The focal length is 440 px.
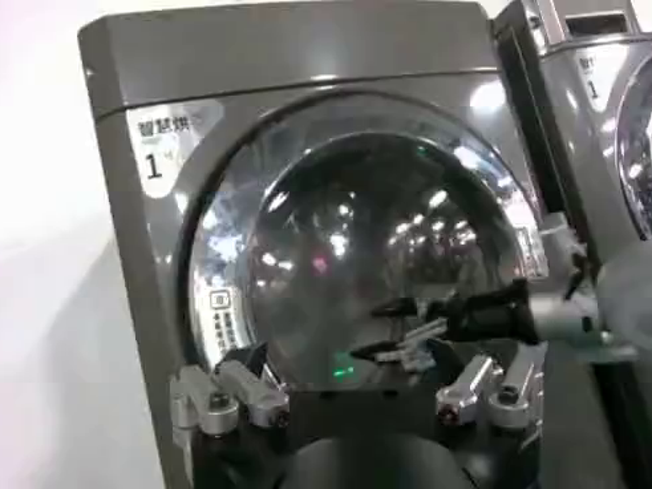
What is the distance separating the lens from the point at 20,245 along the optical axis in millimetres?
1122

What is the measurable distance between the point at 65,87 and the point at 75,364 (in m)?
0.749

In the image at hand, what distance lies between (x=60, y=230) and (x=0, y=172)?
0.207 metres

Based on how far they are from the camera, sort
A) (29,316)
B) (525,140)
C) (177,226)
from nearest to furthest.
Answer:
1. (177,226)
2. (525,140)
3. (29,316)

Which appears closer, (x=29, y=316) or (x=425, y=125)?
(x=425, y=125)

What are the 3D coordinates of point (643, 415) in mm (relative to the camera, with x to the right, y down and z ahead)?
(565, 304, 759)

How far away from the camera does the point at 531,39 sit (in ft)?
2.605

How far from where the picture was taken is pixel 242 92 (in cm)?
62.1

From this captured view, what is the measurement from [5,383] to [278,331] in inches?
34.02

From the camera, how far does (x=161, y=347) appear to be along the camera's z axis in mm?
554

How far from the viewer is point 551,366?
0.728 meters

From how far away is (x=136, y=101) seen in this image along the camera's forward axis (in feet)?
1.901

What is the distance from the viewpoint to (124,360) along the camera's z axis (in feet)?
3.765

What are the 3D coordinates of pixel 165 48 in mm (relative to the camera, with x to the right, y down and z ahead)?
(-219, -267, 603)

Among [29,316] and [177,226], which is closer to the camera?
[177,226]

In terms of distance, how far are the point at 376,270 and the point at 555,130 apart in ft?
1.409

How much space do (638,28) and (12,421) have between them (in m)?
1.620

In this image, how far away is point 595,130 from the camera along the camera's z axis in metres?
0.786

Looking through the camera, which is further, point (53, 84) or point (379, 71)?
point (53, 84)

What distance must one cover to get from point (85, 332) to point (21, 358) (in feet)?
0.488

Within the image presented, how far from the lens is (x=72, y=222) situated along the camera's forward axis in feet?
3.825

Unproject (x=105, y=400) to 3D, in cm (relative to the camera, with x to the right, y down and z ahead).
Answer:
(-56.2, 39.9, 111.7)

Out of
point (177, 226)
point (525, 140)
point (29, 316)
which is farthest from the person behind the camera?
point (29, 316)
